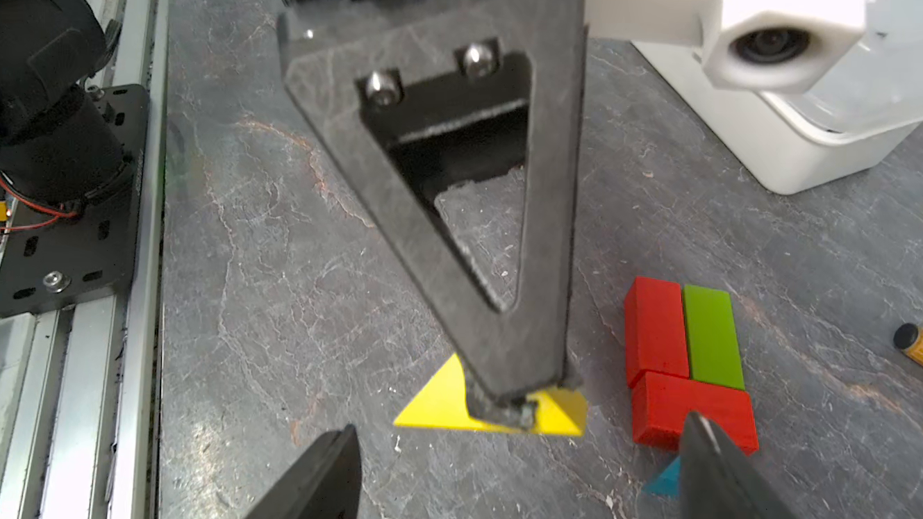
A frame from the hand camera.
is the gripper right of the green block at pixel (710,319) No
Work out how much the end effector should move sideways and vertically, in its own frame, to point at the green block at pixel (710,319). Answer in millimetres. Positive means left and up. [-128, -104]
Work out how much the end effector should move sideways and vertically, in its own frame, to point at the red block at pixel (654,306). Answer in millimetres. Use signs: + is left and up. [-94, -98]
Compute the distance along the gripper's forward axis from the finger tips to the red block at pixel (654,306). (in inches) 6.9
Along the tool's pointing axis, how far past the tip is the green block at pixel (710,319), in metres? 0.171
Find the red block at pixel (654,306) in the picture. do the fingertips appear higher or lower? Lower
